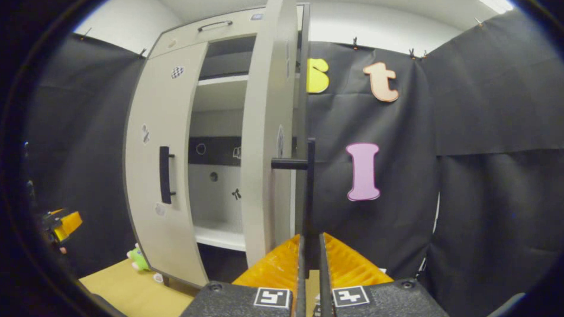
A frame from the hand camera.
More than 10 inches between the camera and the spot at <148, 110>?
Yes
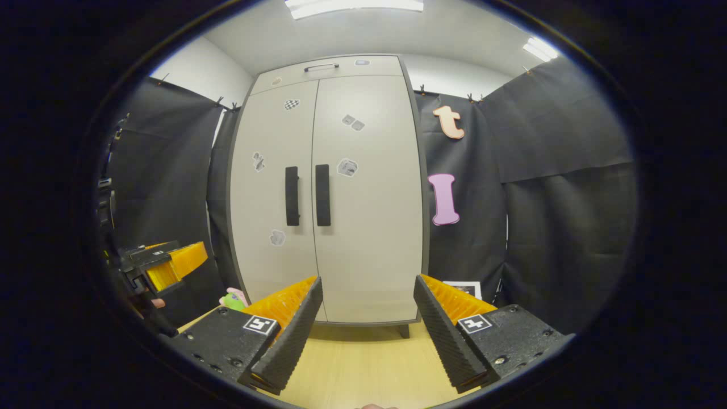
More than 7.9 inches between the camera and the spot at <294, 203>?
Yes
